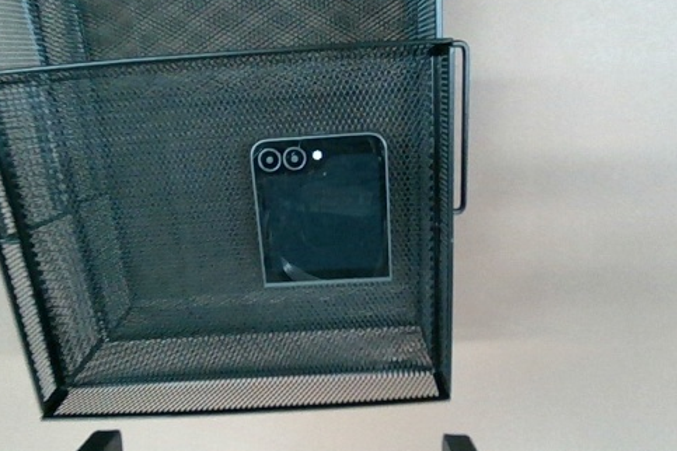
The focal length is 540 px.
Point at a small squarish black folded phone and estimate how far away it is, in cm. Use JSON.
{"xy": [321, 209], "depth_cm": 29.1}
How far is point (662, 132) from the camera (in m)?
0.41
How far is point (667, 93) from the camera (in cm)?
40.4
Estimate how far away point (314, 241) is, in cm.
29.6
